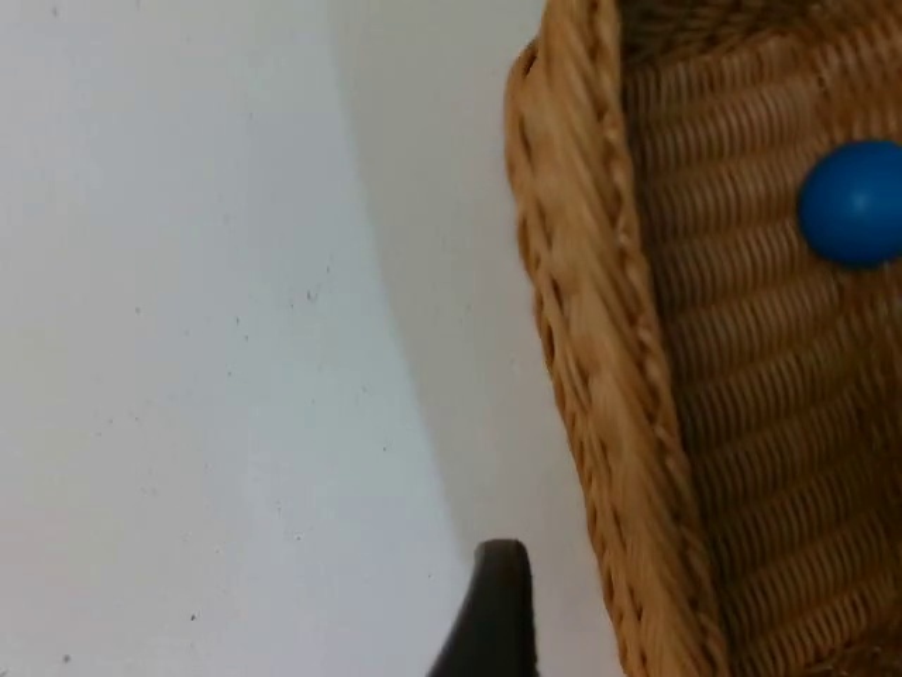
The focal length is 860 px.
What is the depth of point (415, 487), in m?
0.269
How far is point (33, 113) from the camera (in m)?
0.214
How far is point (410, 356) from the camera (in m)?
0.269
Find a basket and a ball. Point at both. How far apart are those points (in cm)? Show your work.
Basket: pixel (592, 353), depth ≈ 24.2 cm
Ball: pixel (857, 203), depth ≈ 31.6 cm
Gap across the image ≈ 12.0 cm
Depth gap = 31.6 - 24.2 = 7.4 cm
Total distance = √(gap across the image² + depth gap²) = √(12.0² + 7.4²) = 14.1 cm
